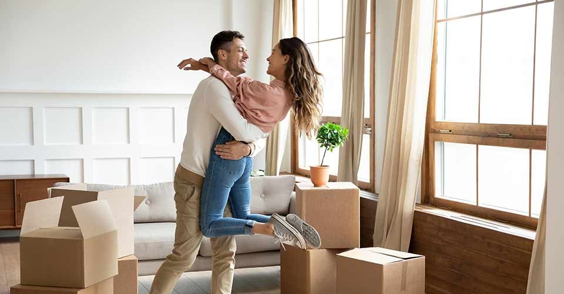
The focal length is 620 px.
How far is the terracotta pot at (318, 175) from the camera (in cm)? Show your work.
Edges: (319, 165), (319, 187)
Real size ≈ 14.3 cm
Size in the image = 187 − 165 = 22 px
Depth = focal length × real size / size in the image = 620 × 14.3 / 22 = 403.0 cm
